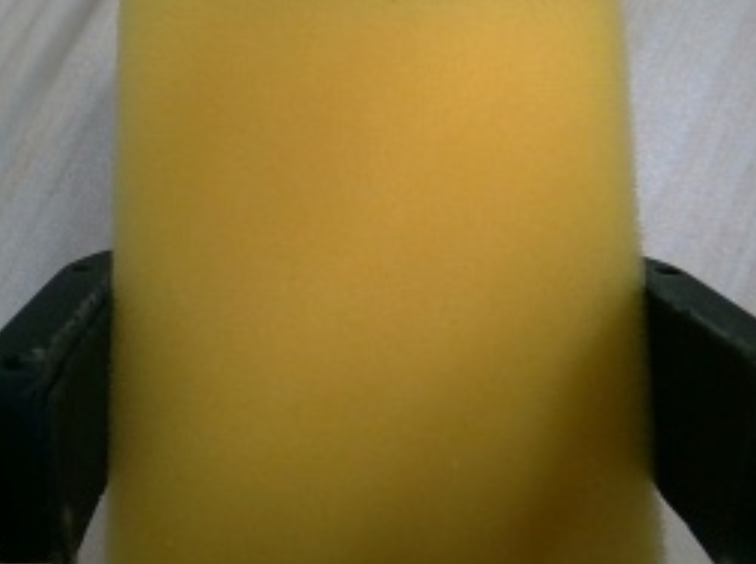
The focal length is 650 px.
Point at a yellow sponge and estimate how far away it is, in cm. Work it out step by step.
Position in the image: (380, 443)
Endpoints: (115, 284), (637, 284)
Size in pixels = 637 - 115 = 522 px
Actual size ≈ 6.8 cm
Depth = focal length * actual size / size in pixels = 650 * 6.8 / 522 = 8.5 cm
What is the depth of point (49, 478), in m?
0.066
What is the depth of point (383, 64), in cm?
8.3
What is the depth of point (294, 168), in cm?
8.2
